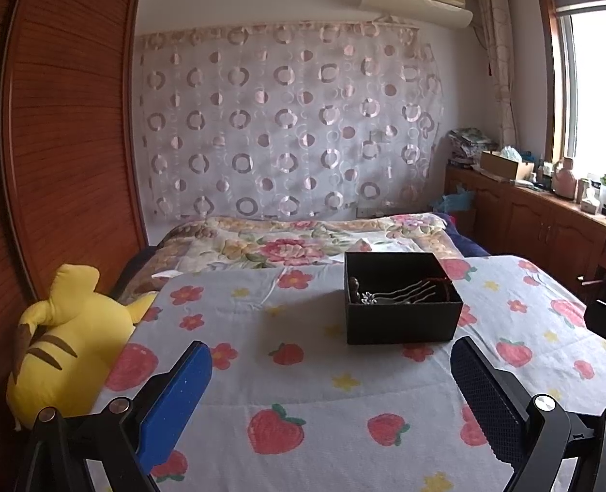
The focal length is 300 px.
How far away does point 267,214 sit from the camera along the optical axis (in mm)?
2232

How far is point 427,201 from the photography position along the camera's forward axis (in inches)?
89.36

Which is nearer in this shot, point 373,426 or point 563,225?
point 373,426

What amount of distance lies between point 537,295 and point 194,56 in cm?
232.1

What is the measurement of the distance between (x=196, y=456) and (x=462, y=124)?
2612 mm

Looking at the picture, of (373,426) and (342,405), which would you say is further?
(342,405)

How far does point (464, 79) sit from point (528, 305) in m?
2.361

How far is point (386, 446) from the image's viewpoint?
7.65 inches

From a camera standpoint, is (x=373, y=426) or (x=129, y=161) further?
(x=129, y=161)

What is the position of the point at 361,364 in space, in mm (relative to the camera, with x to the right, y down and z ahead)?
(59, 123, 289)

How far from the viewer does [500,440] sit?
56 mm

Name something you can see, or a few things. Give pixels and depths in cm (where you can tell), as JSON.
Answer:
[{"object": "floral quilt", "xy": [294, 244], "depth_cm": 129.8}, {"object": "flowered bedspread", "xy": [323, 413], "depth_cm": 23.4}, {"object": "black open box", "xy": [403, 304], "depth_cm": 28.9}, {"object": "wooden wardrobe", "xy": [57, 147]}, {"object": "yellow plush toy", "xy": [67, 340]}]

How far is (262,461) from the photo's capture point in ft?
0.622

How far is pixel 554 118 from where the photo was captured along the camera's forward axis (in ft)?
4.309

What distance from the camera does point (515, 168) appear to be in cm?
143.5

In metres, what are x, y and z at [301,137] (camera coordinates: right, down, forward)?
(-0.023, -0.779, 2.038)

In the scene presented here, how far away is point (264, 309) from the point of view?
39.0 cm

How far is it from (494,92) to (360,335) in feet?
7.801
